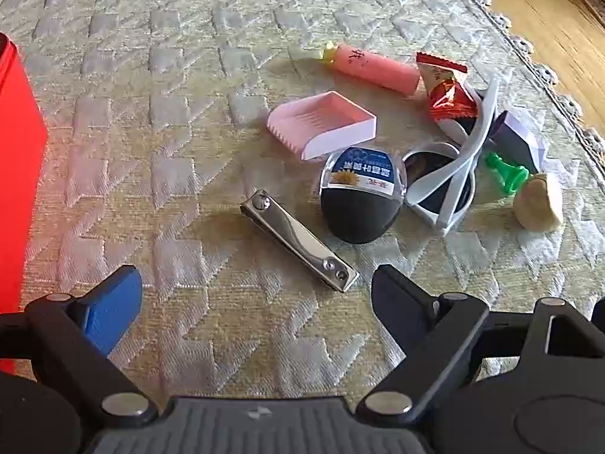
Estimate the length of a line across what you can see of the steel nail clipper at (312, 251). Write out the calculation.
Real size ≈ 5.8 cm
Endpoints: (248, 197), (352, 285)
Apparent size = √((352 − 248)² + (285 − 197)²) = 136 px
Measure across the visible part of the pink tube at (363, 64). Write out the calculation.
Real size ≈ 5.9 cm
Endpoints: (324, 51), (418, 83)
Apparent size = √((418 − 324)² + (83 − 51)²) = 99 px
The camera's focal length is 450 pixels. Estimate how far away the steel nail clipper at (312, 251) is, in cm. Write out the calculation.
Depth = focal length × real size ÷ apparent size = 450 × 5.8 ÷ 136 = 19.2 cm
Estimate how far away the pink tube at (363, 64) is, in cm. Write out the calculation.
Depth = focal length × real size ÷ apparent size = 450 × 5.9 ÷ 99 = 26.8 cm
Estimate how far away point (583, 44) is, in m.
0.334
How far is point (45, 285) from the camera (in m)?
0.174
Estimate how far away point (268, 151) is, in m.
0.227
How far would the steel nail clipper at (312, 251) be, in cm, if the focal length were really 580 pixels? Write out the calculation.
Depth = focal length × real size ÷ apparent size = 580 × 5.8 ÷ 136 = 24.7 cm
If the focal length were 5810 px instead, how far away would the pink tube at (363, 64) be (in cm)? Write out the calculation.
Depth = focal length × real size ÷ apparent size = 5810 × 5.9 ÷ 99 = 346.3 cm
